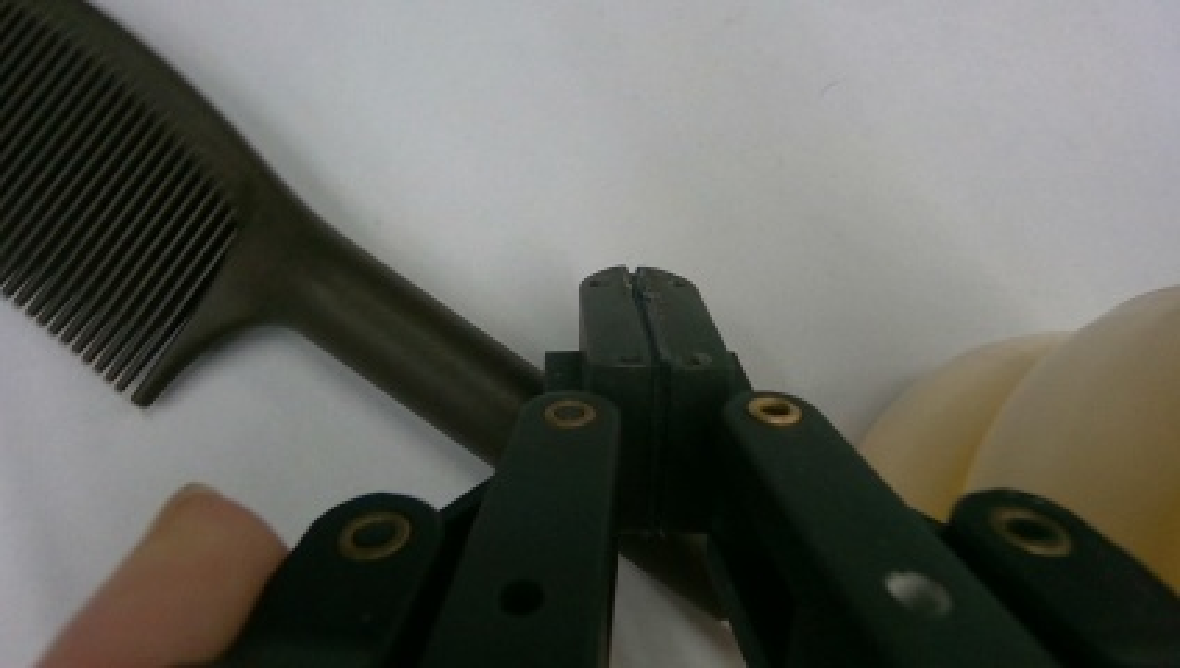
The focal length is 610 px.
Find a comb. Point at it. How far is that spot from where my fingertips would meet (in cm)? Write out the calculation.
Where the fingertips would meet: at (636, 368), depth ≈ 11.2 cm
Comb: at (165, 249), depth ≈ 11.4 cm
Forward = object depth − fingertip depth = 11.4 − 11.2 = 0.2 cm
Right of the fingertips ≈ -8.9 cm
Down from the fingertips ≈ -2.3 cm
Distance = √(forward² + right² + down²) = √(0.2² + (-8.9)² + (-2.3)²) = 9.2 cm
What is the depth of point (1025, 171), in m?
0.156
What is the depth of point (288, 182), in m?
0.124
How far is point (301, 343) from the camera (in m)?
0.117
